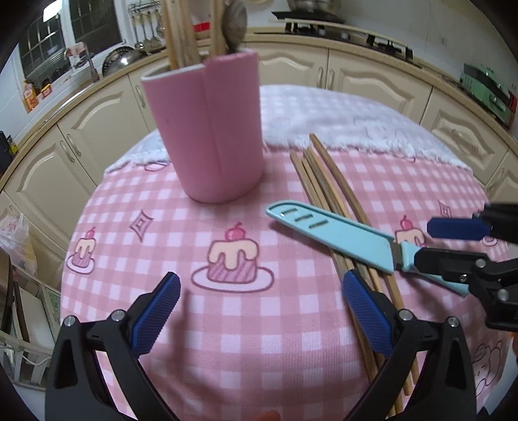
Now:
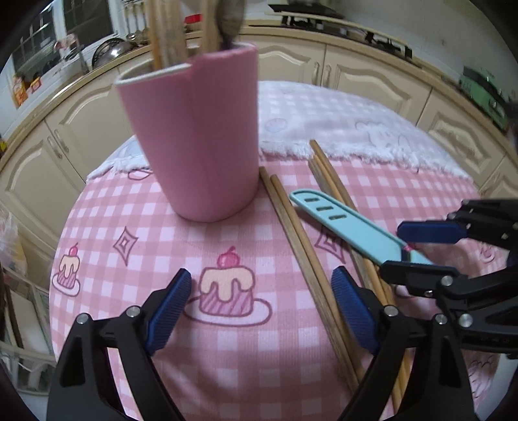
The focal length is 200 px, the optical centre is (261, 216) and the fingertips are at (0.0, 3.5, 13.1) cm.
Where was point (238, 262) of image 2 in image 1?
[243, 235]
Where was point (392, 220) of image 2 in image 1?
[387, 201]
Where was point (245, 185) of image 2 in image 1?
[252, 170]
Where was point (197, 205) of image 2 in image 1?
[208, 188]
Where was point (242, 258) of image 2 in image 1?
[248, 232]
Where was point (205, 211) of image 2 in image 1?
[215, 192]
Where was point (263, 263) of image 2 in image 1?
[266, 236]
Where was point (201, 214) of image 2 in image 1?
[211, 195]
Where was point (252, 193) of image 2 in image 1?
[258, 178]
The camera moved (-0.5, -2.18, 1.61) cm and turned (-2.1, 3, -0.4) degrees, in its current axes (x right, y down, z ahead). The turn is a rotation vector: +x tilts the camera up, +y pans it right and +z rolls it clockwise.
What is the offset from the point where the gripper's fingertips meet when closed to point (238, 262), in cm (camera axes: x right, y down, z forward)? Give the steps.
In image 1: (243, 235)
Lens distortion: small
Without the rotation = (243, 235) rotated by (2.1, -3, 0.4) degrees = (232, 228)
Parallax in y = 228 - 262 = -34 px
Pixels from centre = 228 - 216 = 12 px
Depth = (focal length * move down - pixels from centre * move ahead) / parallax = (200 * (-2.18) - 12 * 1.61) / (-34) = (-436 - 19.32) / (-34) = -455.32 / (-34) = 13.4 cm
Right of the camera = (x - centre x) * depth / focal length = (238 - 261) * 13.4 / 200 = -1.5 cm
Down from the camera = (y - centre y) * depth / focal length = (262 - 216) * 13.4 / 200 = 3.1 cm
From the fingertips = (right, down, depth) - fingertips = (-1.5, 3.1, 13.4) - (0.0, 3.5, 13.1) = (-1.5, -0.4, 0.3) cm
Would closing now pinch that exact spot? yes
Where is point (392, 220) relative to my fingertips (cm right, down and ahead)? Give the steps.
In image 1: (387, 201)
Lens distortion: too large to triangulate
Estimated depth: about 14.6 cm
Right of the camera: about 11.3 cm
Down from the camera: about 0.3 cm
From the fingertips = (right, down, depth) - fingertips = (11.3, 0.3, 14.6) - (0.0, 3.5, 13.1) = (11.3, -3.2, 1.5) cm
Would closing now pinch that exact spot? no
